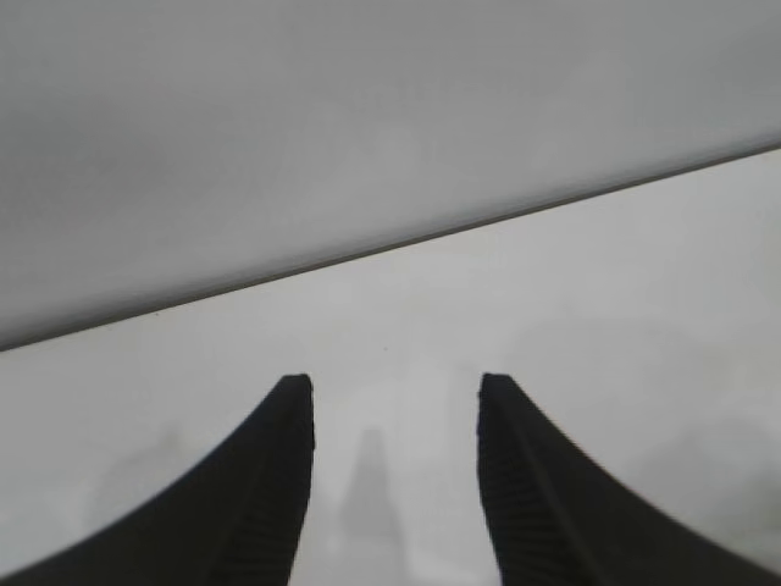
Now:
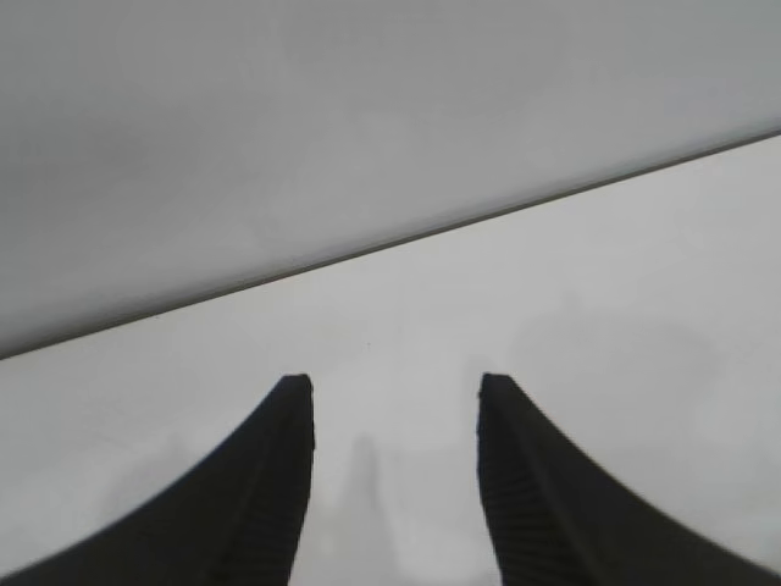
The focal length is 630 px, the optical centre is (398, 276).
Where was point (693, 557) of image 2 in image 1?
on the gripper
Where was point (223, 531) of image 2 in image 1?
on the gripper
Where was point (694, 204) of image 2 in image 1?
[734, 209]
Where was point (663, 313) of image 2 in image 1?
[700, 324]
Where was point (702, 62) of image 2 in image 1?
[752, 55]
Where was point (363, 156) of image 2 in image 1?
[385, 145]
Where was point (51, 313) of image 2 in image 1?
[46, 306]
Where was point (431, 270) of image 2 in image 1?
[452, 271]
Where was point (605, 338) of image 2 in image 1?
[639, 349]
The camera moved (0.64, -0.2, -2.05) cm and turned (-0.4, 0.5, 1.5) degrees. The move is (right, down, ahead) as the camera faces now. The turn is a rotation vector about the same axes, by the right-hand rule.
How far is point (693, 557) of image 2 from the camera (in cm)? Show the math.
In image 1: it moves with the camera, so can't triangulate
Depth by eye ≈ 6.7 cm
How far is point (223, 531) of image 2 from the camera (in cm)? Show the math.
In image 1: it moves with the camera, so can't triangulate
Depth by eye ≈ 7.1 cm
